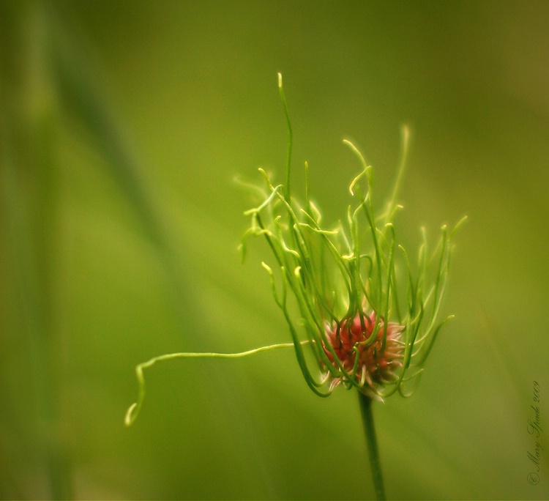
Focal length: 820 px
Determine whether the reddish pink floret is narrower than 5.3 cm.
Yes
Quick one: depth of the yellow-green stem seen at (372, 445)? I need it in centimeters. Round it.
20 cm
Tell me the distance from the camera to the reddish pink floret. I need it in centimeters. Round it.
22 cm
